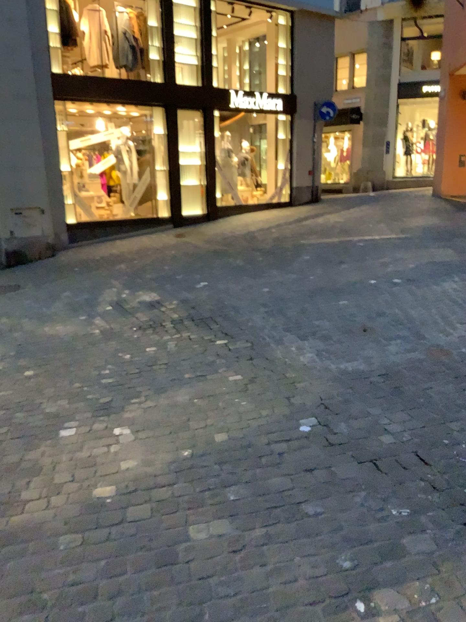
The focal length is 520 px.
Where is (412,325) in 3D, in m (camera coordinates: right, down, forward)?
(1.48, 0.18, 4.25)

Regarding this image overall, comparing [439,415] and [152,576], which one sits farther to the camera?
[439,415]

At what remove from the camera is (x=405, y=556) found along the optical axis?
1795 millimetres

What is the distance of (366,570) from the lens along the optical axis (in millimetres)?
1748

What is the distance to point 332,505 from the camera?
6.90ft

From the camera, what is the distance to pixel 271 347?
13.6 feet

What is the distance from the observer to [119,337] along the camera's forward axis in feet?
15.9

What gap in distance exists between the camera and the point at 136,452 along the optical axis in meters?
2.69

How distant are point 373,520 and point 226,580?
618 millimetres

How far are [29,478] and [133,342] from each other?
2.19 meters

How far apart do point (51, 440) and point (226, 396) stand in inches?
42.4

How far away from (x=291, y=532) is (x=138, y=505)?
2.22 ft

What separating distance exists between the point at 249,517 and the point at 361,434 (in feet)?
2.75

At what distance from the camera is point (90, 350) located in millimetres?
4578

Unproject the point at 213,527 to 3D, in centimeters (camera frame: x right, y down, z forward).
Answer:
(-7, 88, 204)

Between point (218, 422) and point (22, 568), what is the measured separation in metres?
1.30

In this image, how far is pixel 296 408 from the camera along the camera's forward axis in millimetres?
3041

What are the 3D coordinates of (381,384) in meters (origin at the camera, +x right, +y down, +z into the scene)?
(0.94, 0.50, 3.24)

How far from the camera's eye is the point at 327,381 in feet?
11.1
